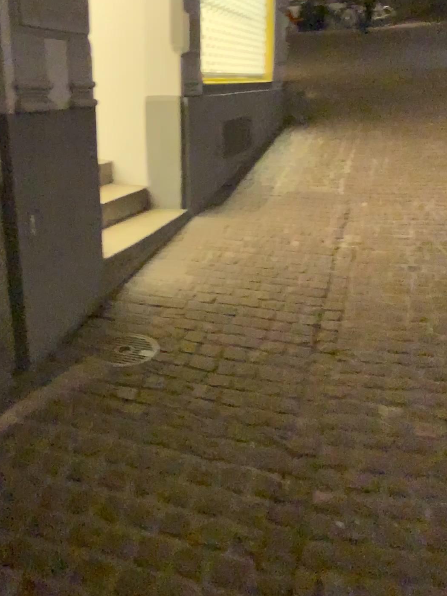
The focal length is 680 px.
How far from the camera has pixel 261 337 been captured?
301 centimetres

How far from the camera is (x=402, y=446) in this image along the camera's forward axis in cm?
230

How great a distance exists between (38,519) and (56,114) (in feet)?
5.14

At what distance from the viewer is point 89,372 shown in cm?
269

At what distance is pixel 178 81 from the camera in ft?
14.1

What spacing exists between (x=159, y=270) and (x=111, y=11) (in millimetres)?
1974

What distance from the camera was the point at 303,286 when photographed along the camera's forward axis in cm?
352

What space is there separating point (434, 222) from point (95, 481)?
3.08 m

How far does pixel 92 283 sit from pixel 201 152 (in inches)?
72.6

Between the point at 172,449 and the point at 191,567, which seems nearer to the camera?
the point at 191,567

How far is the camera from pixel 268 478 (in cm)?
214

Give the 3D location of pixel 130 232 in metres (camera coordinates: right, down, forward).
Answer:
(-0.55, -0.39, 3.96)

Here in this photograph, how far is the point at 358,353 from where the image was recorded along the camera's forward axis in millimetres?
2879

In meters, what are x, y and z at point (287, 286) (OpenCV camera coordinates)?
(0.33, -0.06, 3.52)

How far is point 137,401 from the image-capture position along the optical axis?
2.51 meters

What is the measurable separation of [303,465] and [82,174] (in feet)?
5.23

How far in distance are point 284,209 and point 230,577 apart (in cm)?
323

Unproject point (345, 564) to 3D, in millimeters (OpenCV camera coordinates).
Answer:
(321, 706, 1825)

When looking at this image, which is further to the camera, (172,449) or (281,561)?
(172,449)

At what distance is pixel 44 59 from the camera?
2.50 meters
